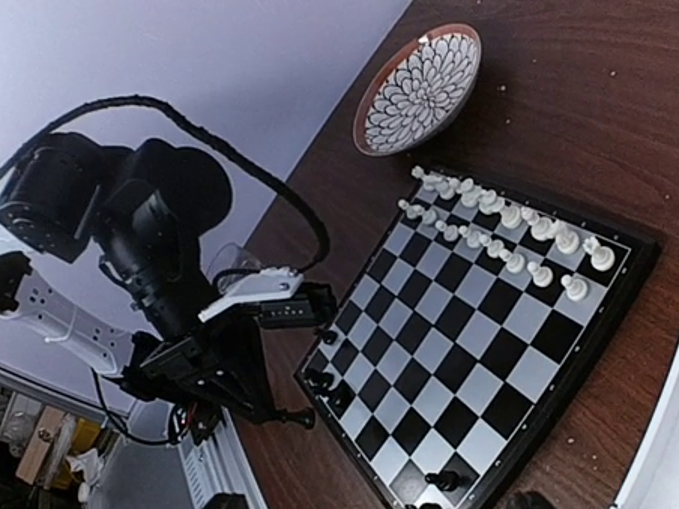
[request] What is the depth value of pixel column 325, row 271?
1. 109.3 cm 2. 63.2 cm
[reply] 2. 63.2 cm
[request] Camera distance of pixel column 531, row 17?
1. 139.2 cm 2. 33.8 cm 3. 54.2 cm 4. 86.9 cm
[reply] 3. 54.2 cm
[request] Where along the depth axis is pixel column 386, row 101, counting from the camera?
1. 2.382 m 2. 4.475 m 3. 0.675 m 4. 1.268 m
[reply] 3. 0.675 m
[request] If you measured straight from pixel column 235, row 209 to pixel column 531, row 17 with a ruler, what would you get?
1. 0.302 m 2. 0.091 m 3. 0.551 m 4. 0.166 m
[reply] 3. 0.551 m
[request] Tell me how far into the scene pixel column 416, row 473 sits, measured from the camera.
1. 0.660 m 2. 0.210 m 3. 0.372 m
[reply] 3. 0.372 m
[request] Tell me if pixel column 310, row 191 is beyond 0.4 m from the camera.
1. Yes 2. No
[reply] 1. Yes
